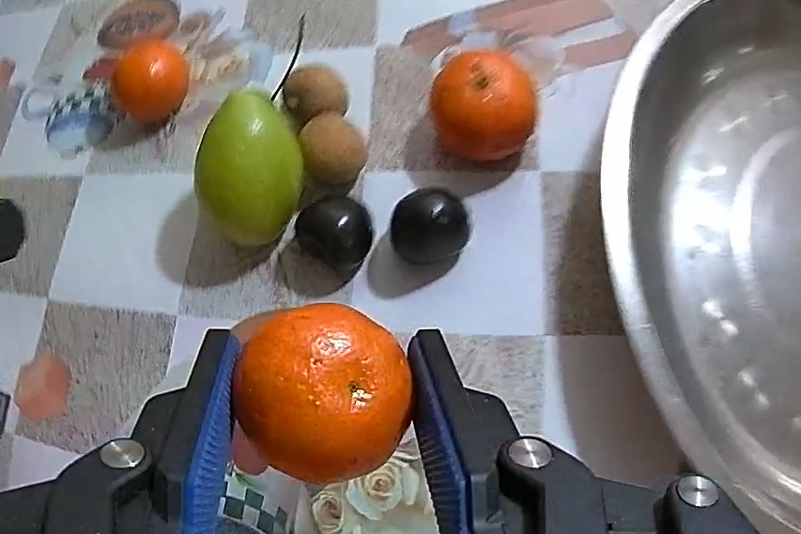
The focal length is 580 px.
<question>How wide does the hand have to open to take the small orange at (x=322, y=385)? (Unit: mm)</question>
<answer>35 millimeters</answer>
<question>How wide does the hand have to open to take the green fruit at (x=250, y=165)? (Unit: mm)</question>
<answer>37 millimeters</answer>
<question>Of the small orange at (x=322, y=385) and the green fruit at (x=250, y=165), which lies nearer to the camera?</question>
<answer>the small orange</answer>
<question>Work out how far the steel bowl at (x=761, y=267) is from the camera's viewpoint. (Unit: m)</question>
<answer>0.162 meters</answer>
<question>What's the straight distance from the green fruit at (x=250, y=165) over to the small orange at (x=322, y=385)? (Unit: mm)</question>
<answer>100 millimeters</answer>
